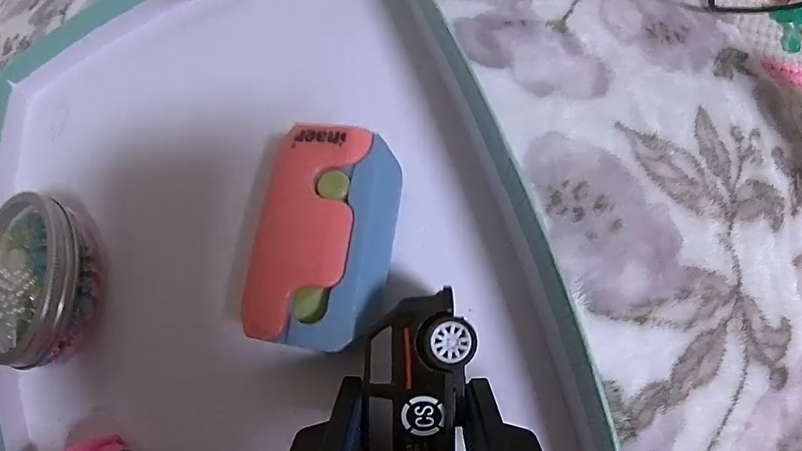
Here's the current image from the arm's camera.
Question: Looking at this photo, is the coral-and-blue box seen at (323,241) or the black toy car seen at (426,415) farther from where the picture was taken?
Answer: the coral-and-blue box

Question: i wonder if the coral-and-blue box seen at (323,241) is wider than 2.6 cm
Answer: yes

